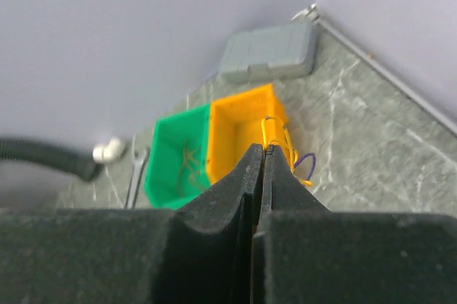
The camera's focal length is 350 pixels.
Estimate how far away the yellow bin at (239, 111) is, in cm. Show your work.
True size ≈ 12.9 cm
Edges: (207, 140), (283, 125)
Apparent size = sqrt((283 - 207)^2 + (140 - 125)^2) = 77 px
Depth = focal length * true size / apparent size = 350 * 12.9 / 77 = 58.6 cm
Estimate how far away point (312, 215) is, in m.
0.033
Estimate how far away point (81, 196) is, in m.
0.748
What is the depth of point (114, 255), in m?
0.031
